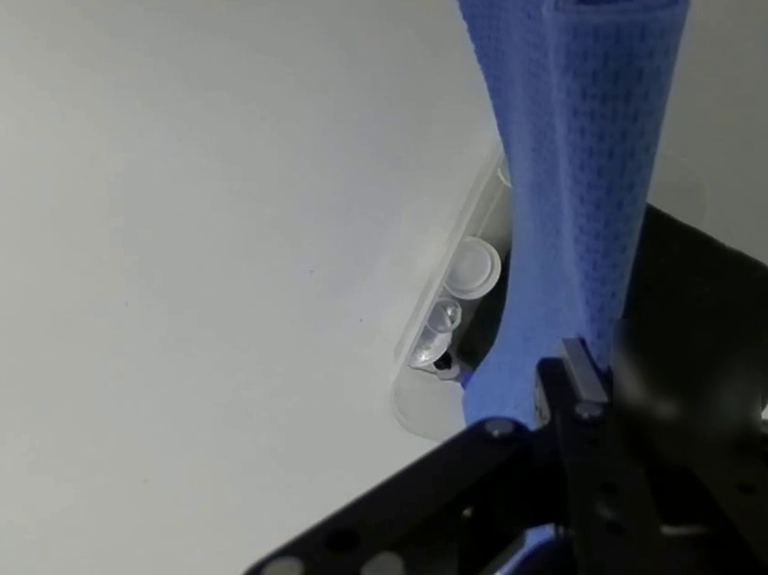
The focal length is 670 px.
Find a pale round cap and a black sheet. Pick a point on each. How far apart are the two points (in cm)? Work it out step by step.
Pale round cap: at (474, 268), depth ≈ 33.5 cm
Black sheet: at (728, 298), depth ≈ 28.1 cm
Offset across the image ≈ 10.8 cm
Depth offset = 33.5 - 28.1 = 5.4 cm
Straight-line distance = √(offset across the image² + depth offset²) = √(10.8² + 5.4²) = 12.1 cm
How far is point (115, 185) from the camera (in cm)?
27.7
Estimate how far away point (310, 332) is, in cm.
32.5
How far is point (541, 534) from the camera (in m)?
0.13
